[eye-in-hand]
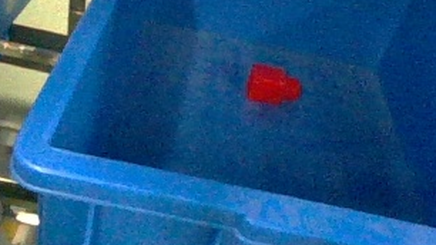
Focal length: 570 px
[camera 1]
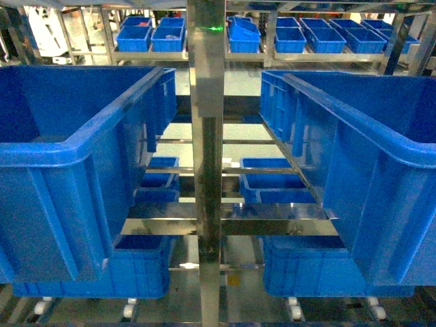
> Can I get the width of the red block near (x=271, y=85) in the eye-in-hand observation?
The red block near (x=271, y=85) in the eye-in-hand observation: about 0.043 metres.
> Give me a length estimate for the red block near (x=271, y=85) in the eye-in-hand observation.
0.066 metres or so.
